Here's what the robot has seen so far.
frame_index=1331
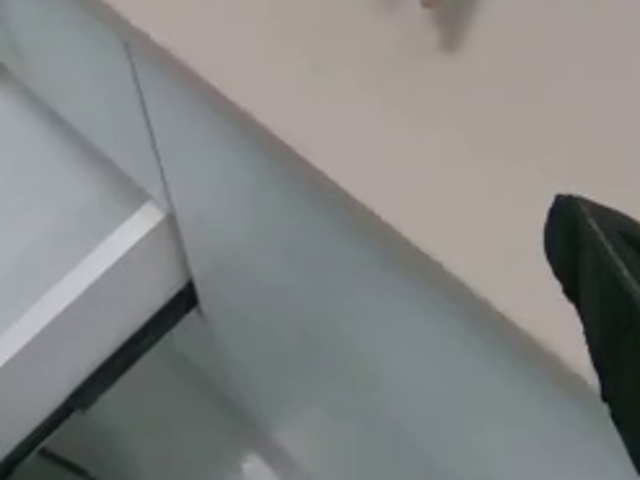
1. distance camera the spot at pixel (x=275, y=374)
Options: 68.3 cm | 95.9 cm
68.3 cm
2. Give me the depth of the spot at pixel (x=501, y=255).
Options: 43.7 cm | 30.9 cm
30.9 cm
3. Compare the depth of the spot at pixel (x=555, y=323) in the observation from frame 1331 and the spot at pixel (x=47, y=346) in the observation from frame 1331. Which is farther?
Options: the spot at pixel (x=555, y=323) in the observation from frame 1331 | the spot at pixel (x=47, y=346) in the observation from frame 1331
the spot at pixel (x=47, y=346) in the observation from frame 1331
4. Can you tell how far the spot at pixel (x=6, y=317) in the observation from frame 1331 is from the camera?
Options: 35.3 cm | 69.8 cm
69.8 cm
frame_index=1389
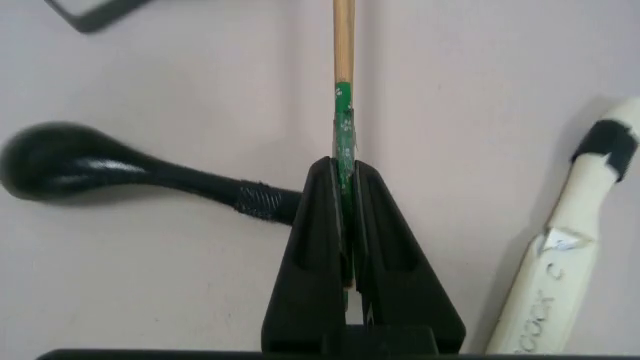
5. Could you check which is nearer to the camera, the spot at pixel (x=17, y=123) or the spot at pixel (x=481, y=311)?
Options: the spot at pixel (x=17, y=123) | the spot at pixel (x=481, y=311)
the spot at pixel (x=481, y=311)
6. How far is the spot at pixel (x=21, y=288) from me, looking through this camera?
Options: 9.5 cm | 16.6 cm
16.6 cm
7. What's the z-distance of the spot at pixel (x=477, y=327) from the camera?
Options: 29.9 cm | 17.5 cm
17.5 cm
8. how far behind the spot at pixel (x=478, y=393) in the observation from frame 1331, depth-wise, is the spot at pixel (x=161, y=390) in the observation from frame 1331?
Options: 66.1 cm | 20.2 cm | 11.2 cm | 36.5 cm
66.1 cm
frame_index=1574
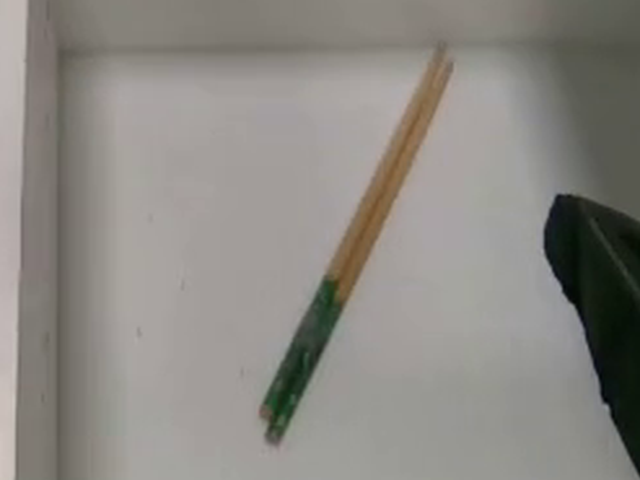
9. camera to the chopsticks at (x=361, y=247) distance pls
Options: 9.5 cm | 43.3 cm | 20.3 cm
43.3 cm
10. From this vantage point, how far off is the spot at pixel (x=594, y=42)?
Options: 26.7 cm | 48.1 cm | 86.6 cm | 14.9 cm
48.1 cm
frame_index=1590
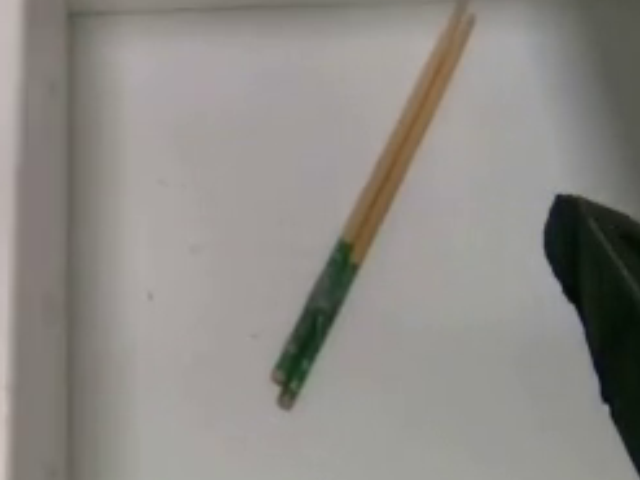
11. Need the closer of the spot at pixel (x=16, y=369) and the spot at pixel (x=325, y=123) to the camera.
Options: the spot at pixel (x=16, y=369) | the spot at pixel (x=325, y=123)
the spot at pixel (x=16, y=369)
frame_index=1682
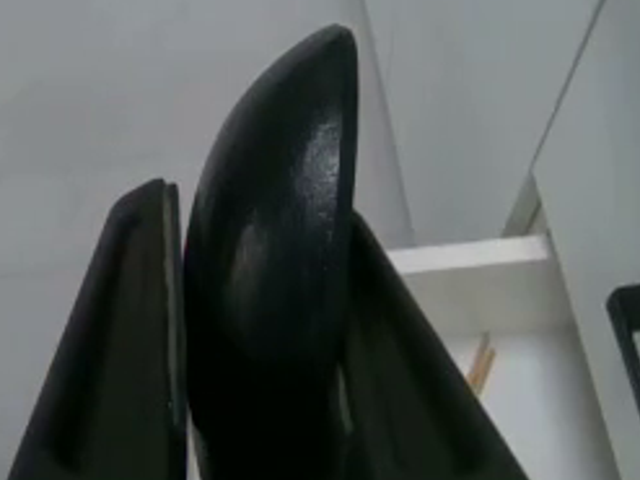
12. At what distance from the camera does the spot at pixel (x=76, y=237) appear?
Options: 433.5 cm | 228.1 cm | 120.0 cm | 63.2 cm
120.0 cm
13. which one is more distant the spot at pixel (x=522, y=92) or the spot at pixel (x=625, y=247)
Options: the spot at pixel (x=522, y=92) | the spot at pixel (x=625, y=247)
the spot at pixel (x=522, y=92)
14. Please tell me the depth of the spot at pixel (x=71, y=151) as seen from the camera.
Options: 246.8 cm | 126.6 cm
126.6 cm
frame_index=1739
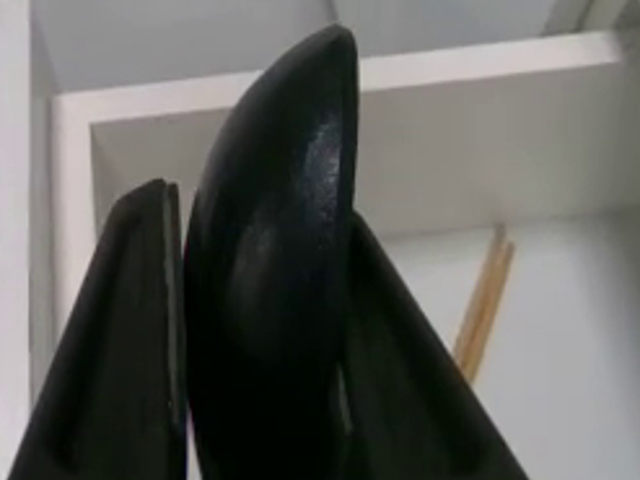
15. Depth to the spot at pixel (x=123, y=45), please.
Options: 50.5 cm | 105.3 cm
105.3 cm
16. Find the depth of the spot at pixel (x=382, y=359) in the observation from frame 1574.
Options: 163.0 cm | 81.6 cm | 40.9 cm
40.9 cm
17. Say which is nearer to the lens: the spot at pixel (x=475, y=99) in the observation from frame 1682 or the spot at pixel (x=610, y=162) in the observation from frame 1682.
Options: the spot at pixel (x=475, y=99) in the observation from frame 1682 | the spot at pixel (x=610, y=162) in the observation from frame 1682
the spot at pixel (x=610, y=162) in the observation from frame 1682
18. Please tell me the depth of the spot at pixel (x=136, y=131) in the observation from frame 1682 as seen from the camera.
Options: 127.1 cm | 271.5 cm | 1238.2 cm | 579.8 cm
127.1 cm
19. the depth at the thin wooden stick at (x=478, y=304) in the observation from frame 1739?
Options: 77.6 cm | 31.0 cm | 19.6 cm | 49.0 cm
49.0 cm
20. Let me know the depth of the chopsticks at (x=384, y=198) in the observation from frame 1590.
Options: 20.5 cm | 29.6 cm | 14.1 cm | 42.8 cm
42.8 cm
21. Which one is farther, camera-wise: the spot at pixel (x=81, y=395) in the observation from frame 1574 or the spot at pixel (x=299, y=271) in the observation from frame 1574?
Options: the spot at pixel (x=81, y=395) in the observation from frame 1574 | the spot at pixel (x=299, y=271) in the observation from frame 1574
the spot at pixel (x=299, y=271) in the observation from frame 1574
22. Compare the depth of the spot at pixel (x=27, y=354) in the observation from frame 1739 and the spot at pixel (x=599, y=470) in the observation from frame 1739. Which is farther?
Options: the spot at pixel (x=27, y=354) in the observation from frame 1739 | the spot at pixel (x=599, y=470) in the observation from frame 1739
the spot at pixel (x=599, y=470) in the observation from frame 1739
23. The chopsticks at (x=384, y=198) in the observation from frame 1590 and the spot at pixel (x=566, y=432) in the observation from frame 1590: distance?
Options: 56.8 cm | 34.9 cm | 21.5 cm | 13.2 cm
13.2 cm
